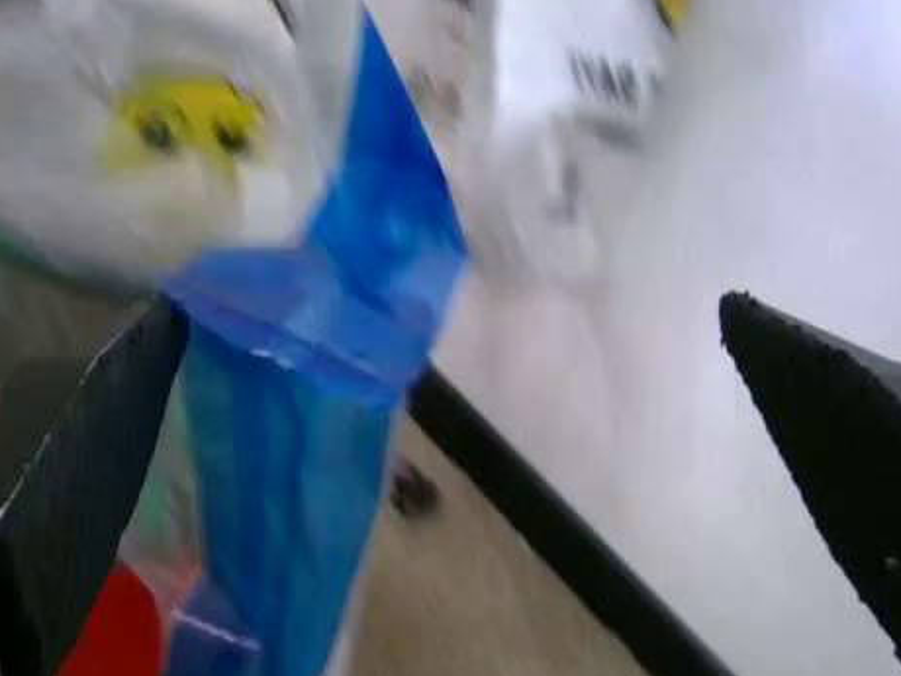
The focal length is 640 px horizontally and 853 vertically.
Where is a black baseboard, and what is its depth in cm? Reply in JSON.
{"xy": [557, 533], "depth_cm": 56.1}
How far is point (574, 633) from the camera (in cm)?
53.0
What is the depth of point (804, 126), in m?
0.408
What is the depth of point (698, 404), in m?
0.475
